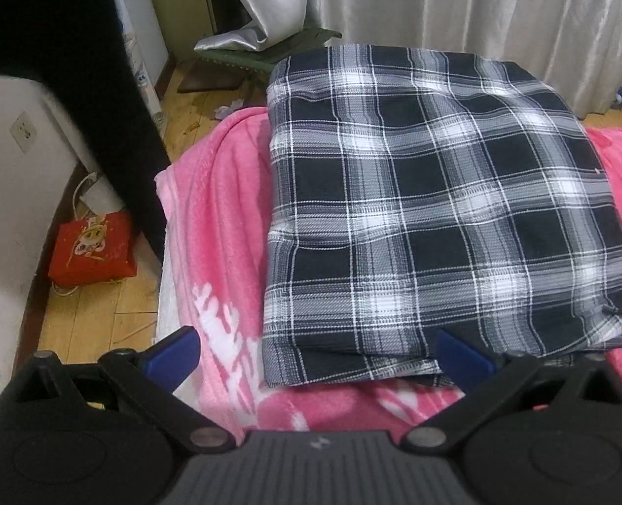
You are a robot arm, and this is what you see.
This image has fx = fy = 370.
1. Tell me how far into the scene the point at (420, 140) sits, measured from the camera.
Around 21.2 cm
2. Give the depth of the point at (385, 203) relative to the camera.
Around 19.0 cm
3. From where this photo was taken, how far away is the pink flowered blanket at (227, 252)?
Around 21.0 cm
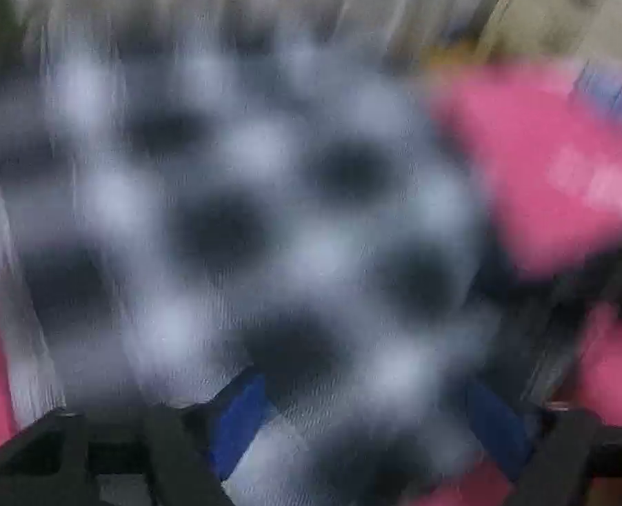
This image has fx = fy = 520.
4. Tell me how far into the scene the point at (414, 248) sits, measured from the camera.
Around 18.9 cm
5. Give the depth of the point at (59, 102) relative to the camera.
Around 20.3 cm
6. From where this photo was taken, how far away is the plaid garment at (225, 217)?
Around 18.7 cm
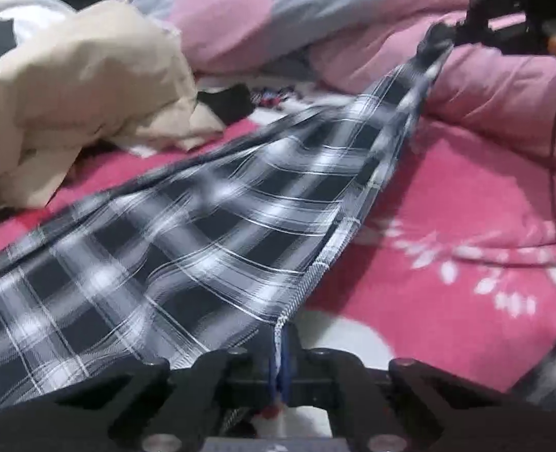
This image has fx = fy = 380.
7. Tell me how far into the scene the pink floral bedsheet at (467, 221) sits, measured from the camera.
Around 30.6 cm
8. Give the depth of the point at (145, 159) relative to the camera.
Around 36.8 cm
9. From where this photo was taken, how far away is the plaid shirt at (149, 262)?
Around 25.4 cm
